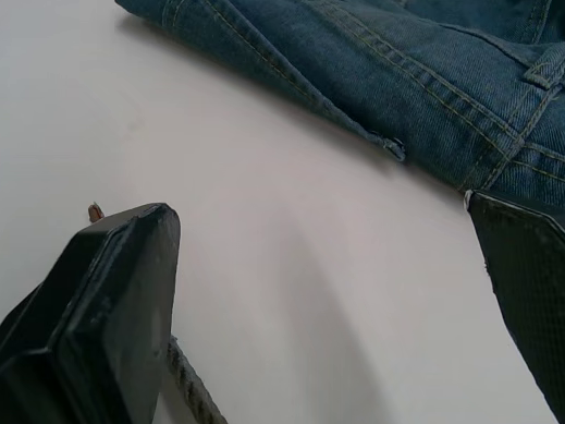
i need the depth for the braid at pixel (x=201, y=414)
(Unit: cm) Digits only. 12.4
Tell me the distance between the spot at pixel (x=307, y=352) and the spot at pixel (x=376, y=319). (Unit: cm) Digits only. 2.8
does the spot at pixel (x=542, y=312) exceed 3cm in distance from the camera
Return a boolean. True
